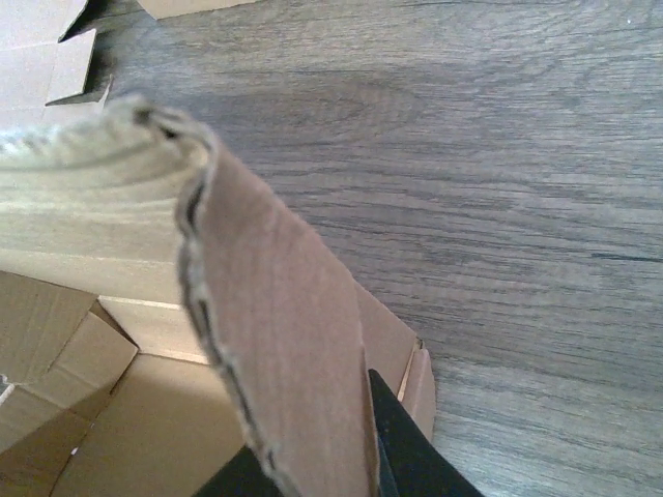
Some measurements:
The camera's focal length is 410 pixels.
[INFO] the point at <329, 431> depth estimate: 7.0 centimeters
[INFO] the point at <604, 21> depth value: 19.7 centimeters
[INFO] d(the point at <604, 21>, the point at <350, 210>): 15.6 centimeters
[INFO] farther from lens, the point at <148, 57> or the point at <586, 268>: the point at <148, 57>
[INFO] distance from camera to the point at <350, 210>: 22.1 centimeters
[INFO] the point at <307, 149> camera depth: 24.0 centimeters
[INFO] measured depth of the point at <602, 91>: 19.0 centimeters
